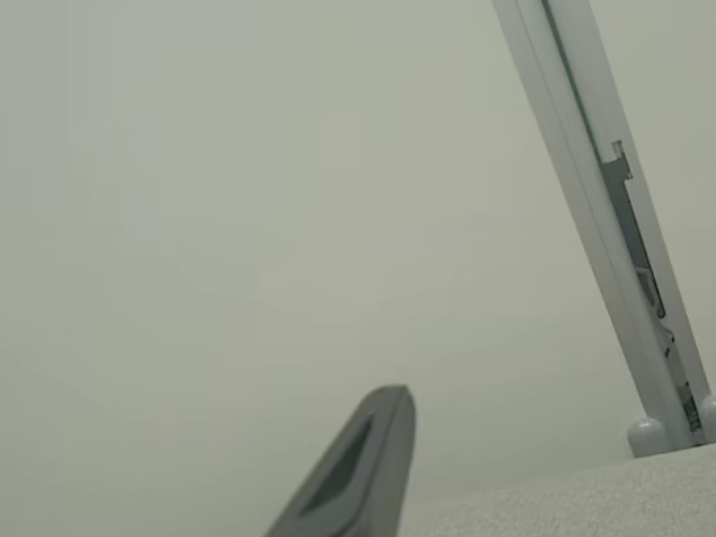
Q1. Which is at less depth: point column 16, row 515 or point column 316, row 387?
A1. point column 316, row 387

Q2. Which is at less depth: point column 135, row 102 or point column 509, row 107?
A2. point column 509, row 107

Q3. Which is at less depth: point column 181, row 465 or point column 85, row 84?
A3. point column 85, row 84

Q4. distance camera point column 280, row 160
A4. 74.5 cm

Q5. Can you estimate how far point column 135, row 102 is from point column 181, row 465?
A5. 40.0 cm

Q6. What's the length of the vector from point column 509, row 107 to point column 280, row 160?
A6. 21.9 cm

